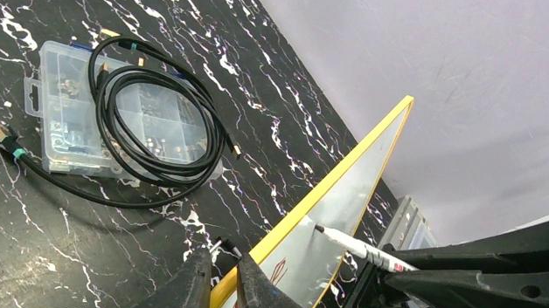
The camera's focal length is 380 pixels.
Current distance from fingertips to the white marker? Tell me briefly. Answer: About 140 mm from the white marker.
